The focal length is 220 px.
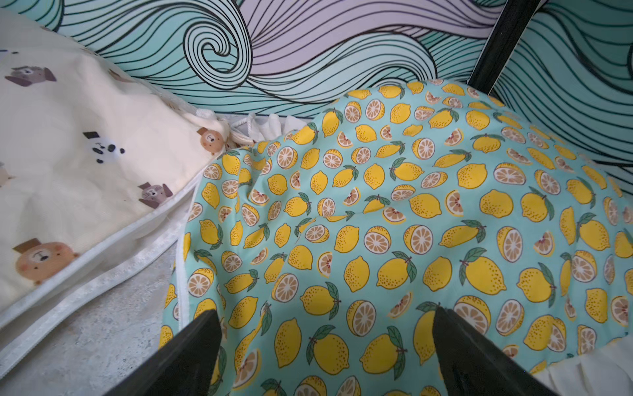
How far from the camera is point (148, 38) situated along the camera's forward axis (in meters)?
0.356

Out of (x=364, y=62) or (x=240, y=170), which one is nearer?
(x=240, y=170)

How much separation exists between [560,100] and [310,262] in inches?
16.60

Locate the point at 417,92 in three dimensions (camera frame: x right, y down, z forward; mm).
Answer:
(114, -111, 253)

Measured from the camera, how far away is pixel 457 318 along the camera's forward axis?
0.281ft

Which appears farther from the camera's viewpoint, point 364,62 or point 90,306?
point 364,62

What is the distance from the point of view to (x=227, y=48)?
0.372m

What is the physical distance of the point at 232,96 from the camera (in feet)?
1.387

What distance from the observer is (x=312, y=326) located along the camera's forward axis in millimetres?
138

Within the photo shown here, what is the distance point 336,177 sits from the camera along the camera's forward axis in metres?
0.235

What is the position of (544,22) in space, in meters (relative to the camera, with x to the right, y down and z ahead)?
(0.338, -0.243, 0.330)

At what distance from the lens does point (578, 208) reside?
165mm

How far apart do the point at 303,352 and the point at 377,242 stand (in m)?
0.084

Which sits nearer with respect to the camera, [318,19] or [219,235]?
[219,235]

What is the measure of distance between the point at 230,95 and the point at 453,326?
461mm

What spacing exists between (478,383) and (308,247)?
0.123 metres

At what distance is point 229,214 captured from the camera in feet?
0.721

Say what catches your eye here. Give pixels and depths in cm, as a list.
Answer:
- lemon pillow (411, 223): 17.2 cm
